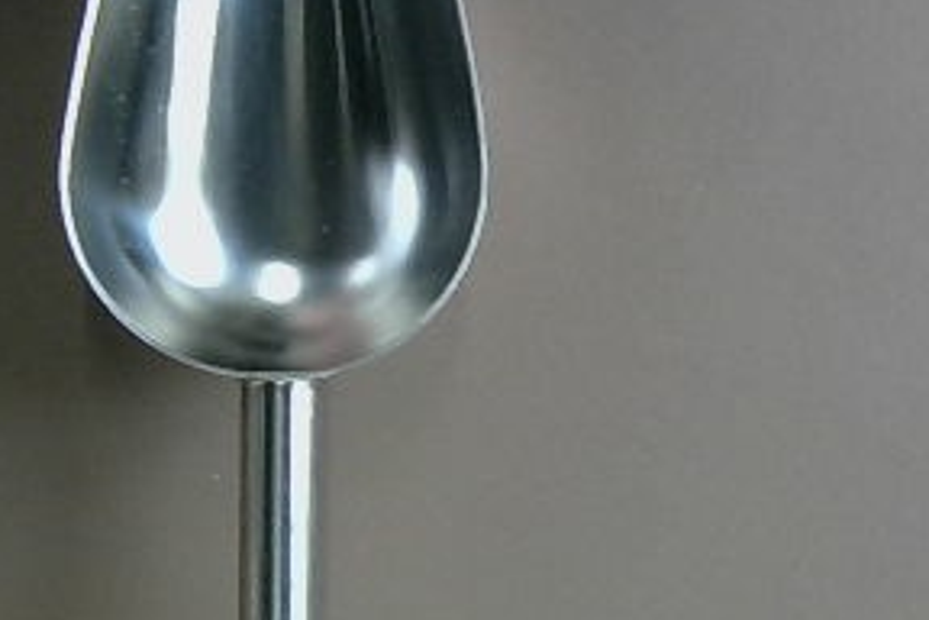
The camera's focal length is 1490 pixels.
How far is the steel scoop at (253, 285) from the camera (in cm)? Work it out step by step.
Physical span ≈ 8.3 cm
Edge pixels: (91, 285), (453, 285)
Span in the image = 453 - 91 = 362 px
Depth = focal length * physical span / span in the image = 1490 * 8.3 / 362 = 34.2 cm
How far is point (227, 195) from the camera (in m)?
0.366
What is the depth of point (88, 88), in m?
0.347
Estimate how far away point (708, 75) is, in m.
0.398
